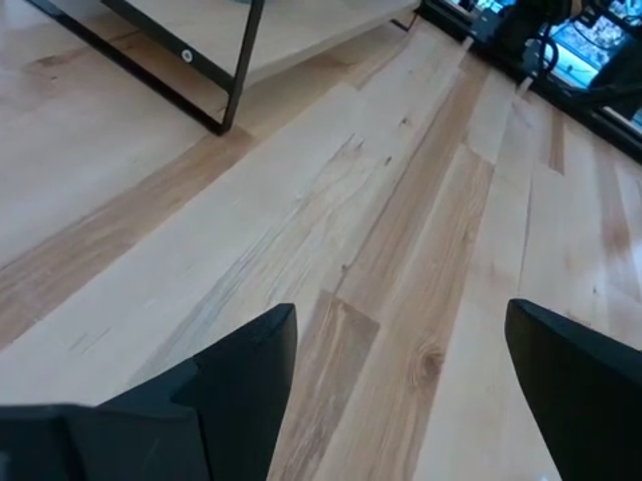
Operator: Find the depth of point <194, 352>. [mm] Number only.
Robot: 202
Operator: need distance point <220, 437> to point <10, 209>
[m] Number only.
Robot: 0.201
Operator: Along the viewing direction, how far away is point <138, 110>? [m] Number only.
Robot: 0.286
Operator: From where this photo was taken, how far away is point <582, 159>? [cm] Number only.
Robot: 55.1
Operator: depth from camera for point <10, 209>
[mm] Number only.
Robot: 213
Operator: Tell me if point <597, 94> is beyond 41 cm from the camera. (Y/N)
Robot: Y
